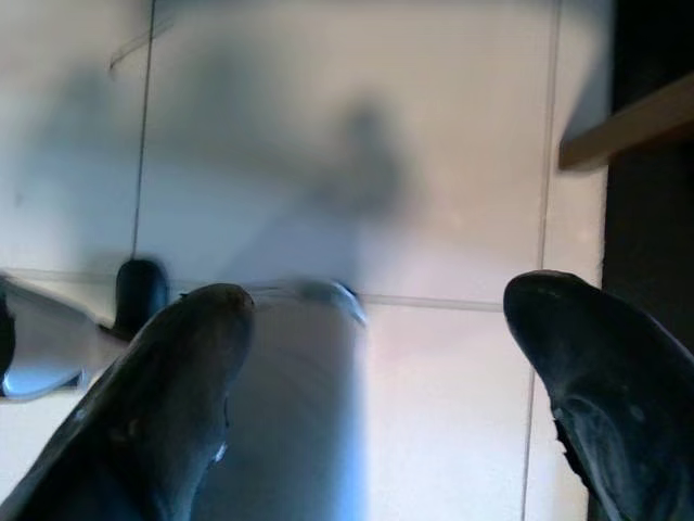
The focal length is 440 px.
Estimate the distance that separates the point at [191, 307] and the point at [572, 350]. In millimeters, please.
Around 69 millimeters.
checking depth order, the point at [629, 381] or the point at [141, 83] nearer the camera?
Going with the point at [629, 381].
What's the camera depth reading for the point at [412, 283]? In millimeters, please.
Roughly 607 millimeters from the viewpoint.
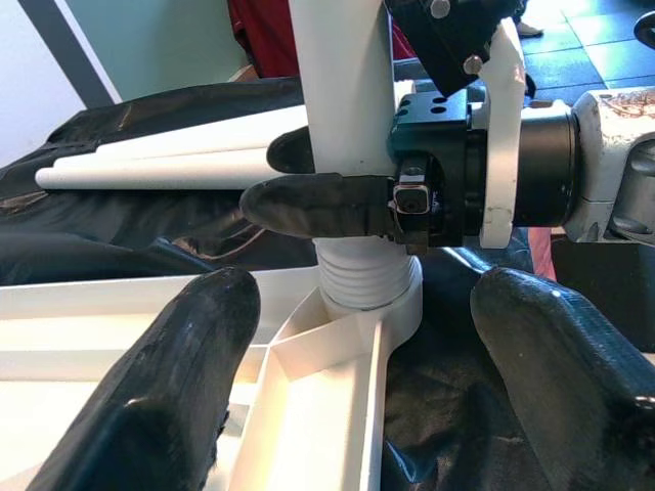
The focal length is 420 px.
Estimate the distance that separates the point at [630, 466] and the point at [451, 181]. In millimeters, please.
Around 120 millimeters.
checking depth order, the point at [592, 387] or the point at [89, 319] nearer the camera?
Going with the point at [592, 387].
What's the camera depth reading for the point at [210, 300]? In millimeters, please.
Roughly 80 millimeters from the viewpoint.
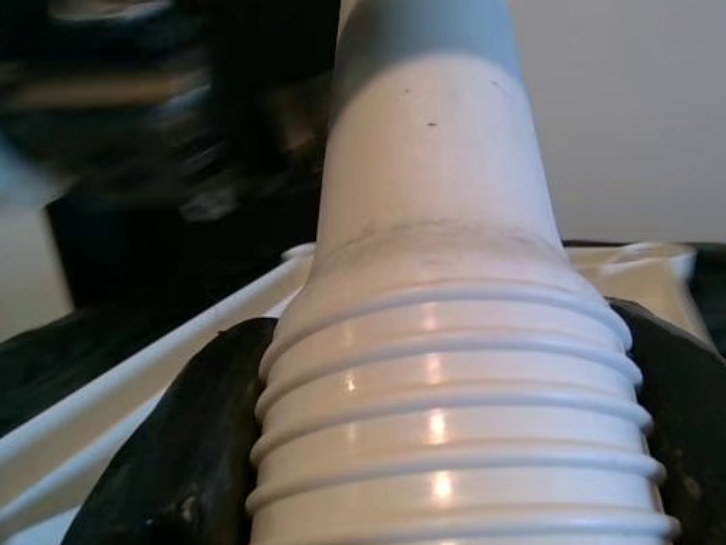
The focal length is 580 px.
Estimate the distance that separates the point at [496, 252] and the point at [519, 145]. In millimeters, please.
Around 23 millimeters.
checking depth order, the point at [375, 347] or the point at [344, 156] nearer the camera?
Going with the point at [375, 347].
What's the camera depth reading for the point at [301, 314]? In millimeters, please.
Roughly 67 millimeters from the viewpoint.
